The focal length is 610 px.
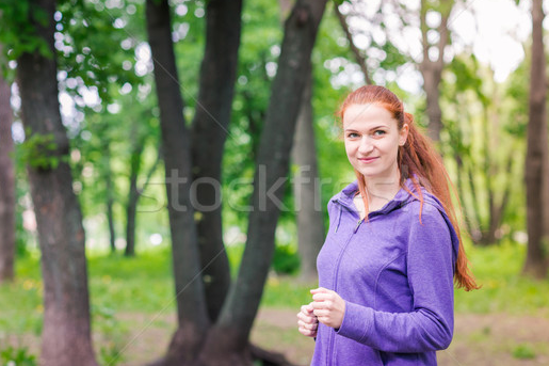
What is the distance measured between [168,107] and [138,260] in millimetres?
16663

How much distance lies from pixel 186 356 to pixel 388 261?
4822mm

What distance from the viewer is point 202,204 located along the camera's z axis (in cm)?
631

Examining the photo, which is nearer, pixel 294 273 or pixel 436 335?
pixel 436 335

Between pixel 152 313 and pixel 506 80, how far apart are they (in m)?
16.3

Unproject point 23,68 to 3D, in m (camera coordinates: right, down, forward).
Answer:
(-2.16, -0.99, 5.35)

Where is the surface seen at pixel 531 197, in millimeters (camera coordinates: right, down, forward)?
(5223, 303, 12398)

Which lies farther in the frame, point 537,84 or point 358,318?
point 537,84

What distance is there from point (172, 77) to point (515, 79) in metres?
12.5

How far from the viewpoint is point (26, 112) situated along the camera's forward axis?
5384 millimetres

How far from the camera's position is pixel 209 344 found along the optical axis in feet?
19.8

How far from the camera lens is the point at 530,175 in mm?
12364

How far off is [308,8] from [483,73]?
19.0 metres

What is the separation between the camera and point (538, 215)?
40.7 ft

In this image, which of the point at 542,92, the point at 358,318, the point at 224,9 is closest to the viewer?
the point at 358,318

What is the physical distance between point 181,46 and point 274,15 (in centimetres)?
254

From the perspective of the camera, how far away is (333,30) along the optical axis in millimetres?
16463

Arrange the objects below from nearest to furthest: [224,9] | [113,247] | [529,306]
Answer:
[224,9] < [529,306] < [113,247]

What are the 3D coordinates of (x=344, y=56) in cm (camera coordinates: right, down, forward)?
(129, -233, 1128)

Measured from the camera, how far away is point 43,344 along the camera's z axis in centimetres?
548

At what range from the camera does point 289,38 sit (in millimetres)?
5572

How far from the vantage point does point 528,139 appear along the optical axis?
12.3 metres

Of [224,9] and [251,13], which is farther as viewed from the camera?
[251,13]
